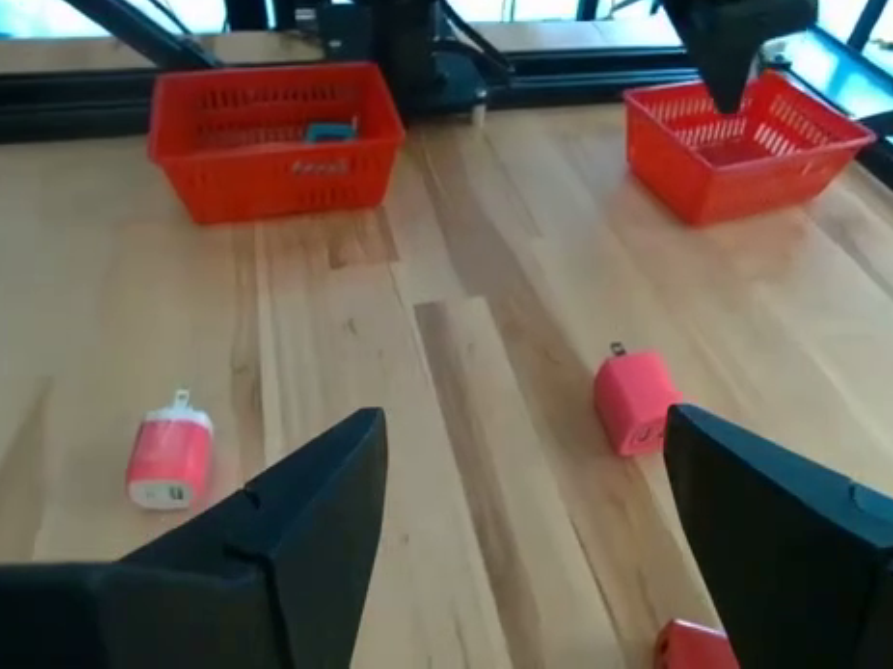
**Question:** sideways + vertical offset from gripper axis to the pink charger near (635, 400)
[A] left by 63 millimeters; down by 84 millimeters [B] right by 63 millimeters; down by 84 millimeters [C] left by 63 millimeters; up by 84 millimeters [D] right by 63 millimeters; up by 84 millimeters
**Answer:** [B] right by 63 millimeters; down by 84 millimeters

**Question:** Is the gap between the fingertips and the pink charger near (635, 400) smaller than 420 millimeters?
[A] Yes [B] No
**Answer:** [A] Yes

